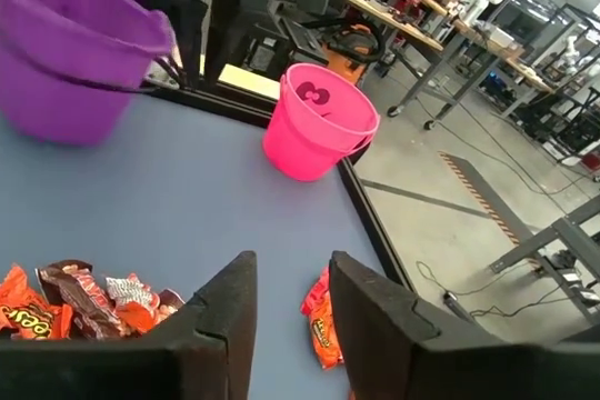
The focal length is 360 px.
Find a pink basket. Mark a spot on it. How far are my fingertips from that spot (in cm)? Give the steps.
Where the fingertips would meet: pixel (295, 263), depth: about 10.9 cm
Pink basket: pixel (322, 127), depth: about 44.6 cm
Forward = object depth - fingertip depth = 44.6 - 10.9 = 33.7 cm
Right of the fingertips: about 6.7 cm
Down from the fingertips: about -11.2 cm
Distance = sqrt(forward^2 + right^2 + down^2) = sqrt(33.7^2 + 6.7^2 + (-11.2)^2) = 36.1 cm
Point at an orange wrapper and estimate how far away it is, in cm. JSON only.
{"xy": [17, 309], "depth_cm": 22.6}
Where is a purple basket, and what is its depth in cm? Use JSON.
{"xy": [93, 39], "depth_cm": 27.4}
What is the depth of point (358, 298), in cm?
7.9
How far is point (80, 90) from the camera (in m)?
0.302
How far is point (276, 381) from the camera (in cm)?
31.0
